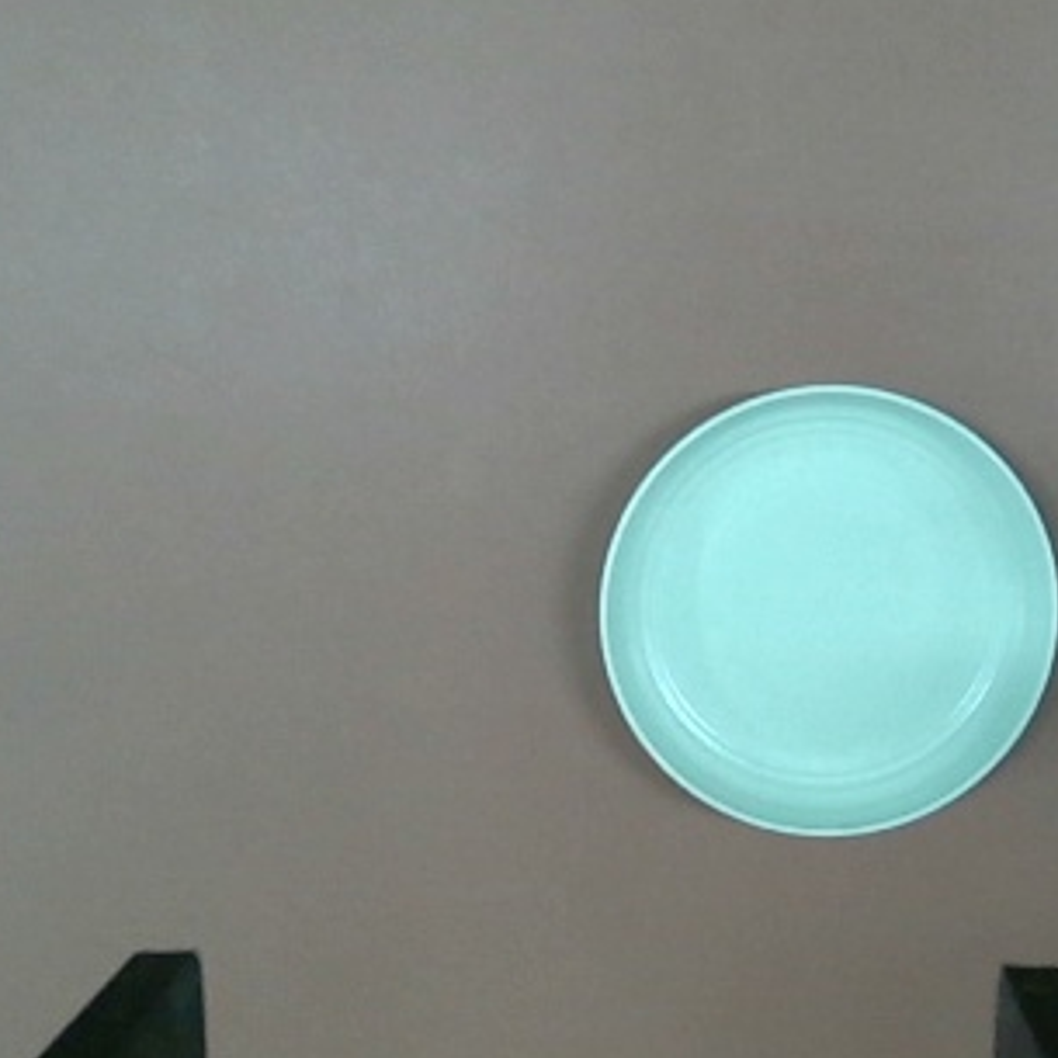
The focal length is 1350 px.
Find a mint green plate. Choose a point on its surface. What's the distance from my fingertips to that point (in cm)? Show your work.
Where the fingertips would meet: pixel (603, 1033), depth ~ 16.4 cm
Mint green plate: pixel (827, 587), depth ~ 60.4 cm
Forward = object depth - fingertip depth = 60.4 - 16.4 = 44.0 cm
Right of the fingertips ~ 7.3 cm
Down from the fingertips ~ -3.4 cm
Total distance = sqrt(forward**2 + right**2 + down**2) = sqrt(44.0**2 + 7.3**2 + (-3.4)**2) = 44.7 cm
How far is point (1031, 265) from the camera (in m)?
0.59
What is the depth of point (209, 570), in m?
0.61
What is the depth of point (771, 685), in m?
0.61
